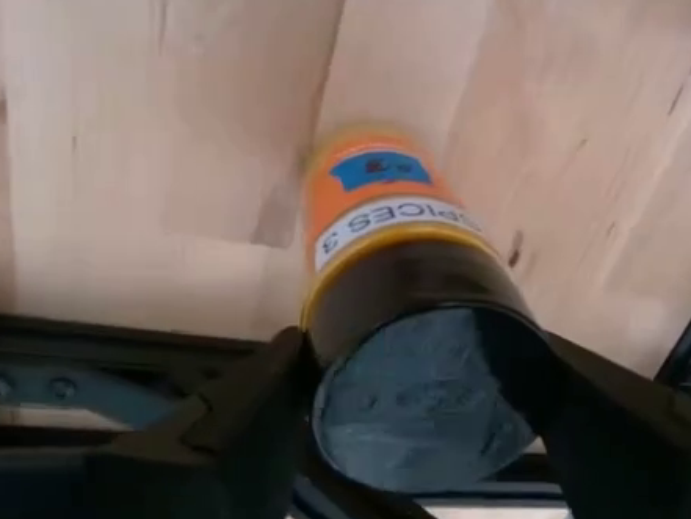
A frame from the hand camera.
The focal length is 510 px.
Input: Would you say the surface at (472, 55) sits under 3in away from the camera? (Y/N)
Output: N
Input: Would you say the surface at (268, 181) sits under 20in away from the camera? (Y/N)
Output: Y
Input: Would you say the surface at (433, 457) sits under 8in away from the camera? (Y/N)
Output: Y
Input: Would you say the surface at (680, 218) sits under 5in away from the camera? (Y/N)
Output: N
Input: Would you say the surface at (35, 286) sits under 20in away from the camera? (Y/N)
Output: Y
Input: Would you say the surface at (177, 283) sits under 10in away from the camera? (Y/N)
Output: Y
